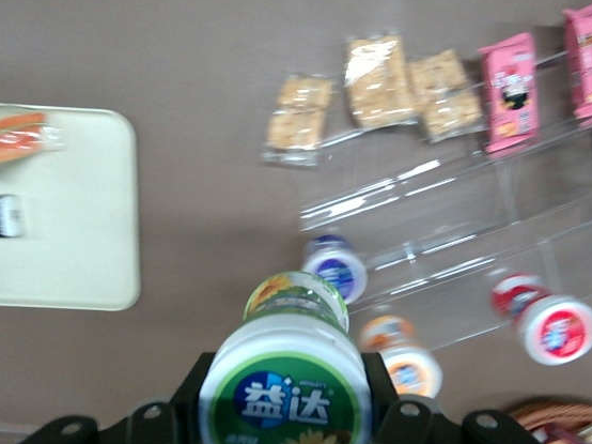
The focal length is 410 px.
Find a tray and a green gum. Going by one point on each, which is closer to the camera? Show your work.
Tray: pixel (59, 236), depth ≈ 54.9 cm
Green gum: pixel (285, 408), depth ≈ 12.2 cm
Comparison: 12.2 < 54.9
Closer: green gum
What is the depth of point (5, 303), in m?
0.57
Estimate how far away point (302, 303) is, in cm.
15.4
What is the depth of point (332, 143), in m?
0.53
